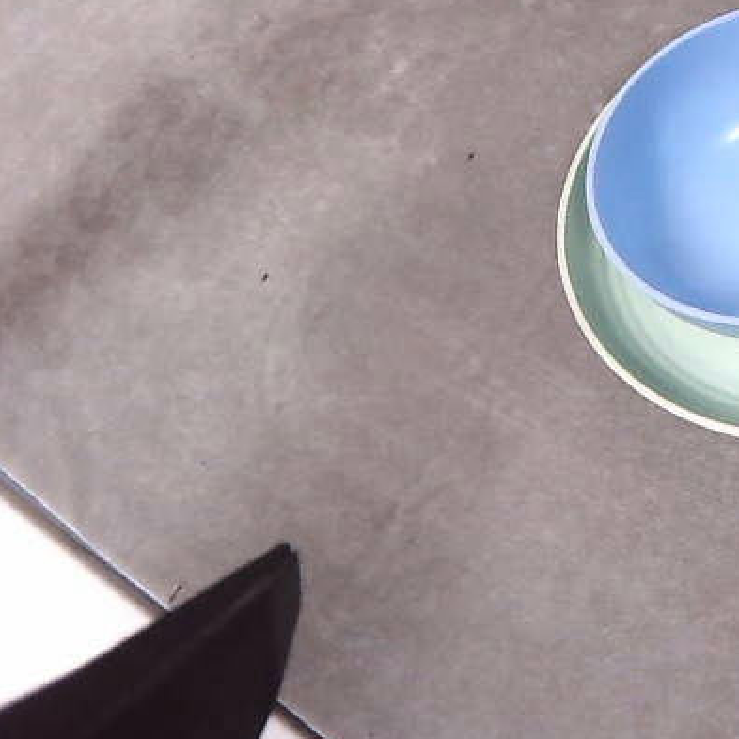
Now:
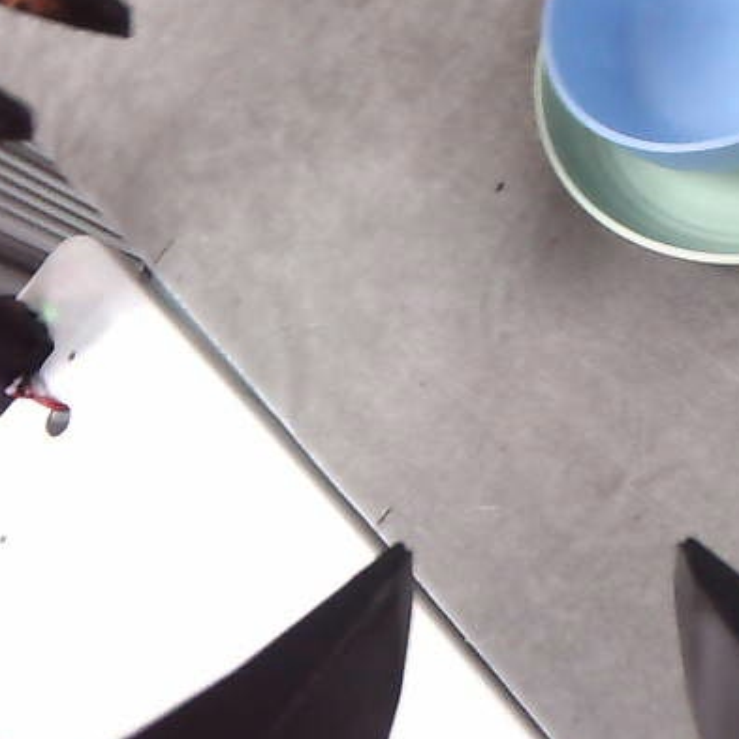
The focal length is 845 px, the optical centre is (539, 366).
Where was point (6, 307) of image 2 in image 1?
out of view
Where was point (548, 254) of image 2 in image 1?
[313, 329]
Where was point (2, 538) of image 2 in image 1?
out of view
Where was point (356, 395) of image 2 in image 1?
[140, 485]
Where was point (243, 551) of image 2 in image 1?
[33, 659]
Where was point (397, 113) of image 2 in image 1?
[165, 227]
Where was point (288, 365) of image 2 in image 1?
[70, 470]
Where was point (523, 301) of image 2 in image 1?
[294, 372]
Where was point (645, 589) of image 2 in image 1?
[423, 602]
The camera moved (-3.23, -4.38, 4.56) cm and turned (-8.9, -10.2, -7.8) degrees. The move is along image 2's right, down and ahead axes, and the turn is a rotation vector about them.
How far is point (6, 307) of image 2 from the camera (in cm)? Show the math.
In image 1: out of view, so can't triangulate
Depth ~ 47.6 cm
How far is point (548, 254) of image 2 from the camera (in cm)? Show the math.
In image 1: (313, 329)
Lens distortion: small
Corrected for the turn = (313, 329) rotated by (8.9, 10.2, 7.8) degrees = (481, 179)
Parallax in y = 179 - 254 = -75 px
Pixels from centre = 179 - 366 = -187 px
Depth = (focal length * move down - pixels from centre * move ahead) / parallax = (845 * (-4.38) - (-187) * 4.56) / (-75) = (-3701.1 - (-852.72)) / (-75) = -2848.38 / (-75) = 38.0 cm
